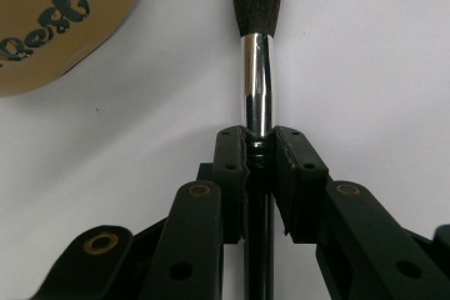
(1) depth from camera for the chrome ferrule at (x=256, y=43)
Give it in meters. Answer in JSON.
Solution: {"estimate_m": 0.082}
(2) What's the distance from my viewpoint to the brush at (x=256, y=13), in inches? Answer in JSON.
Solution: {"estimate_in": 3.4}
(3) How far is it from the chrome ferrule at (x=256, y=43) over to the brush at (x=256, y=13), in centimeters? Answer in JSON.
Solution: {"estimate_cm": 1.1}
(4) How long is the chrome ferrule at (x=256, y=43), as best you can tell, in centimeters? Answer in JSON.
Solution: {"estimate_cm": 3.1}
